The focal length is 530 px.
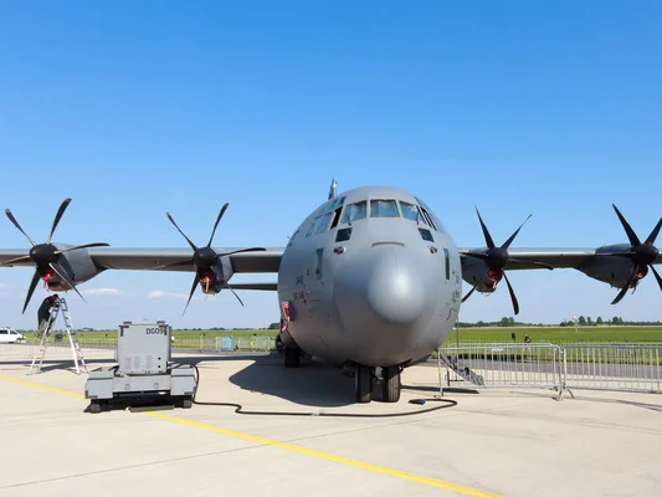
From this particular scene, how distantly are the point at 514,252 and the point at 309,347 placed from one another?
11.5 m

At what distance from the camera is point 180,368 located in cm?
1232

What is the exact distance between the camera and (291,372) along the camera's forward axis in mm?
19365

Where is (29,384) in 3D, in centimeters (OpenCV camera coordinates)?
(-986, 445, 1749)

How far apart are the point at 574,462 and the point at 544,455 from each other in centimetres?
46

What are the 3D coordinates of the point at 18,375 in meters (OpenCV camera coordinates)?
(-12.08, 4.92, 20.67)

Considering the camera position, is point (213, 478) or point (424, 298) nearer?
point (213, 478)

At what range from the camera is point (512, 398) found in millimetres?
12978

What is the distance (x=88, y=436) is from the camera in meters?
8.70

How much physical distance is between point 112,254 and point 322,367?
9.59 meters

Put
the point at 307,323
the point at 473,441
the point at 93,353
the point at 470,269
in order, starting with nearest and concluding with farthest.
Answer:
the point at 473,441, the point at 307,323, the point at 470,269, the point at 93,353

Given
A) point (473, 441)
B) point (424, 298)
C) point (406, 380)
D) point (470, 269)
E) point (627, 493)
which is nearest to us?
point (627, 493)

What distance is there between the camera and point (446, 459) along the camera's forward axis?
6.73 m

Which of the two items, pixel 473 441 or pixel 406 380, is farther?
pixel 406 380

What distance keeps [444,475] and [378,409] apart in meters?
4.82

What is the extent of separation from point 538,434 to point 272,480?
15.4 feet

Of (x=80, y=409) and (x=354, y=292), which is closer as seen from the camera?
(x=354, y=292)

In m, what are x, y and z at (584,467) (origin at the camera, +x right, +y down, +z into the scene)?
(3.04, 2.63, 6.27)

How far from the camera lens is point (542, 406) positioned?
448 inches

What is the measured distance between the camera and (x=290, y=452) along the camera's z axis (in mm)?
7146

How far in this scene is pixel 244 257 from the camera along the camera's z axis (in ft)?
71.6

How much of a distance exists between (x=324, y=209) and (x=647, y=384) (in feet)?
36.8

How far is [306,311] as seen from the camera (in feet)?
36.8
